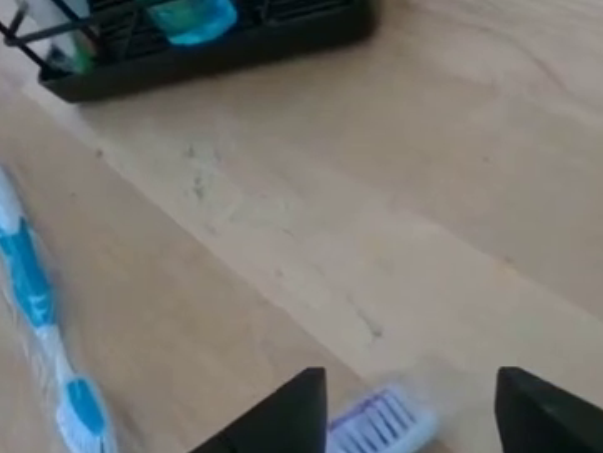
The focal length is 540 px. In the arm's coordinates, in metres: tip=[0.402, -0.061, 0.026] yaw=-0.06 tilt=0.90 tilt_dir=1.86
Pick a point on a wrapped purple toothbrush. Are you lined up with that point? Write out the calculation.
Wrapped purple toothbrush: pixel (365, 435)
Where the gripper would land, going straight down: (447, 420)
Offset right in the picture ≈ -0.019 m
Offset up in the picture ≈ -0.003 m
Picture right, in the arm's axes = (cos(yaw), sin(yaw)) = (cos(-0.06), sin(-0.06)) = (0.998, -0.060)
Picture up, in the arm's axes = (-sin(yaw), cos(yaw)) = (0.060, 0.998)
Move = offset right * picture right + offset up * picture up = -0.019 * (0.998, -0.060) + (-0.003) * (0.060, 0.998) = (-0.019, -0.002) m
New position = tip + move = (0.402, -0.061) + (-0.019, -0.002) = (0.383, -0.063) m
Distance to move = sqrt((-0.019)^2 + (-0.002)^2) = 0.019 m
Lined up (within 0.02 m)? 0.019 < 0.02, so yes
